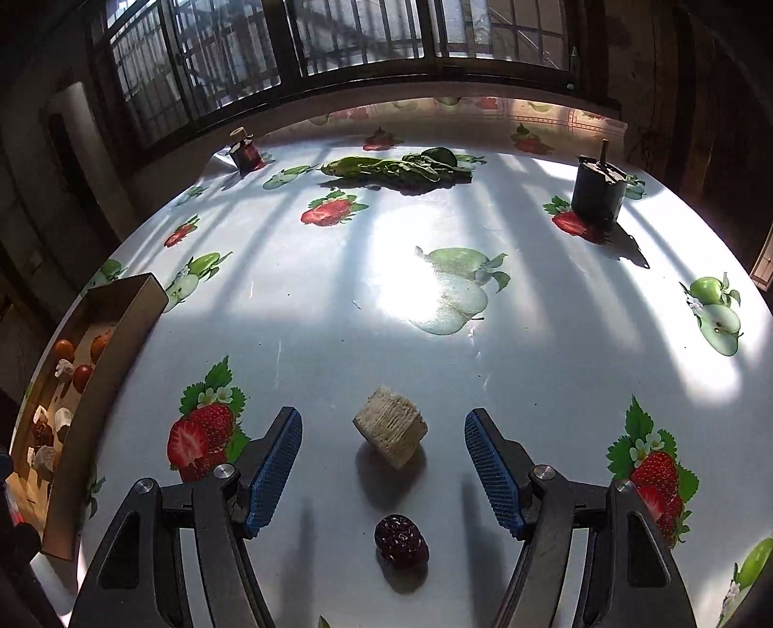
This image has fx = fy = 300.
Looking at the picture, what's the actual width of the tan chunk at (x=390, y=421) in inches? 1.2 inches
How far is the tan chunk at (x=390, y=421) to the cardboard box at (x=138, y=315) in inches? 9.9 inches
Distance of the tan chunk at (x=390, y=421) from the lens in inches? 4.6 inches
